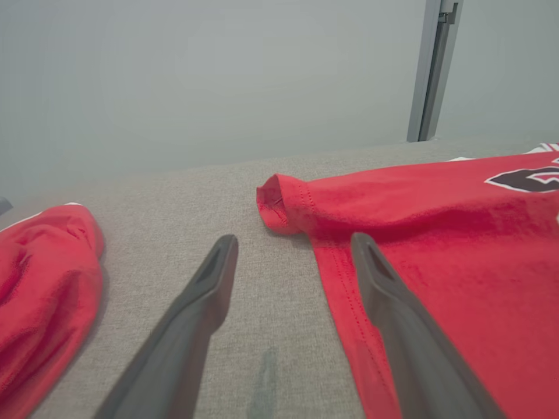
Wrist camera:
Point [348, 260] closer than point [409, 383]? True or false?
False
Say the depth of point [205, 237]. [inches] Digits only.
8.9
the depth at point [268, 382] in inches? Digits only.
5.3
Point [308, 250] — depth in inches? Digits only.
7.7
Point [133, 210] — depth in inches? Digits only.
11.1
Please report the distance between the lens and point [447, 348]. [inches] Digits only.
2.3
I need the actual distance from point [205, 237] to point [348, 260], not the on-screen one. [inches] Digits only.
4.4
